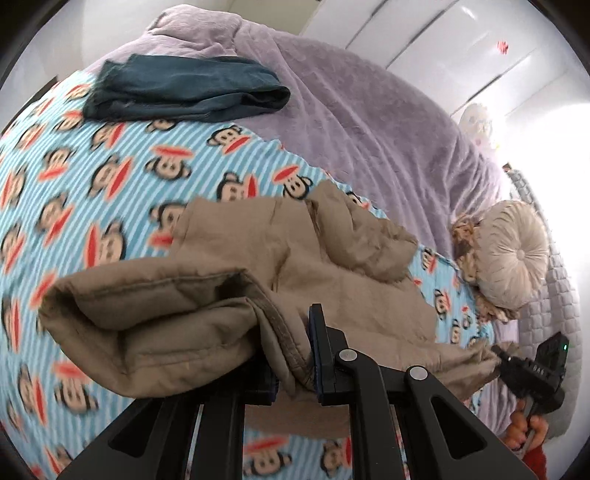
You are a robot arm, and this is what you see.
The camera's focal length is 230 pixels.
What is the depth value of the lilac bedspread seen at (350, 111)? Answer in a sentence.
The distance from the camera to the lilac bedspread seen at (350, 111) is 0.59 m.

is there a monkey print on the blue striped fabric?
Yes, there is

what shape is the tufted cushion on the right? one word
Round

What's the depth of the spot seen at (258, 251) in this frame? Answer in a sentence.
The spot seen at (258, 251) appears at a camera distance of 0.28 m.

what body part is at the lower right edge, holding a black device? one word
Hand

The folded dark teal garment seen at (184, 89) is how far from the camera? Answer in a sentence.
The image puts the folded dark teal garment seen at (184, 89) at a depth of 0.33 m.

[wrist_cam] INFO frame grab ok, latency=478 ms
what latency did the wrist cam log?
478 ms

